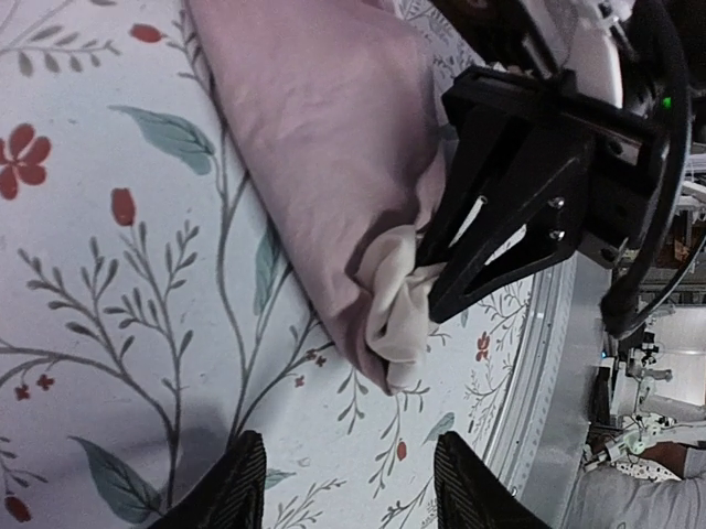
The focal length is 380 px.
Does the surface at (468, 132) appear closer to the camera than the surface at (225, 218) in this picture? True or false?
=> False.
please estimate depth for the surface at (281, 453)
=> Approx. 110 millimeters.
How far does the camera sit from the surface at (300, 25)?
=> Approx. 108 millimeters.
Camera distance of the surface at (560, 50)?
=> Approx. 85 millimeters.
Depth estimate for the surface at (198, 239), please.
=> Approx. 94 millimeters.
